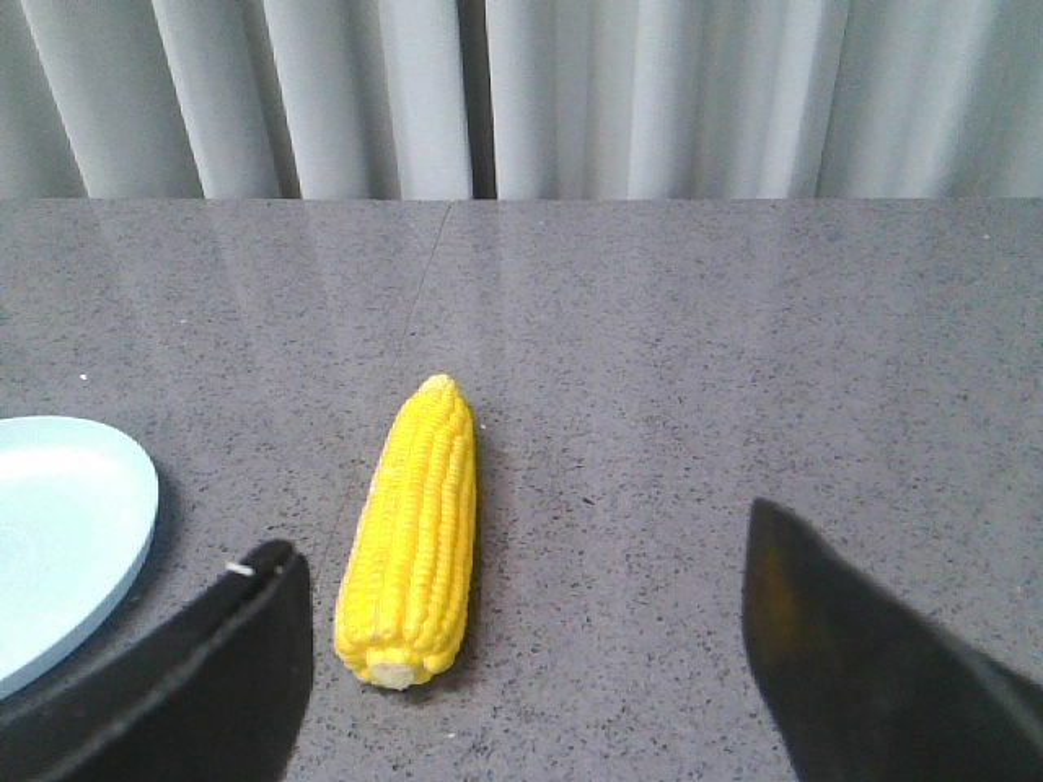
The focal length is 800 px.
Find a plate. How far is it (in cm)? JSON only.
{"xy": [77, 481], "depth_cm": 41.9}
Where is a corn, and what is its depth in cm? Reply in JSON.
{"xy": [400, 618], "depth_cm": 29.9}
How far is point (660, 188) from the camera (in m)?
0.686
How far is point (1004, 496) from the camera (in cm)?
39.3
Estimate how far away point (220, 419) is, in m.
0.463
